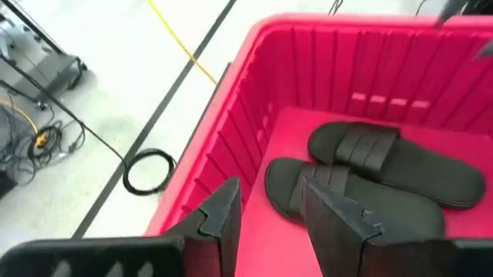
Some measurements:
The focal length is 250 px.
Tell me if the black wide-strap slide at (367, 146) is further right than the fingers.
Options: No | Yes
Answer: Yes
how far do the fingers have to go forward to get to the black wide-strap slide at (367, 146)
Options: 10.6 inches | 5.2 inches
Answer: 10.6 inches
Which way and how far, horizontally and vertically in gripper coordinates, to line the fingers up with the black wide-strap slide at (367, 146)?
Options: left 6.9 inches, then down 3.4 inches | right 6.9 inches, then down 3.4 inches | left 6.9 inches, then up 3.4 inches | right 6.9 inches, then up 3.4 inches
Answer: right 6.9 inches, then down 3.4 inches
